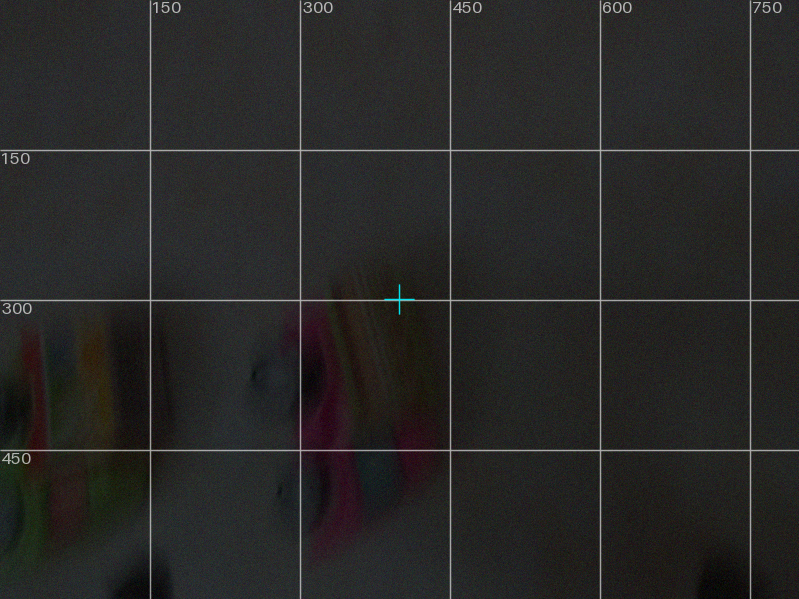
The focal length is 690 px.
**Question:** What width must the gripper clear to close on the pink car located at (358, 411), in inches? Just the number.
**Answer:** 1.2

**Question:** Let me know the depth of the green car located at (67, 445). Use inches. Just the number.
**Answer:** 6.3

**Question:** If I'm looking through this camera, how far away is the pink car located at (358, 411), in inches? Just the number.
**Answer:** 5.6

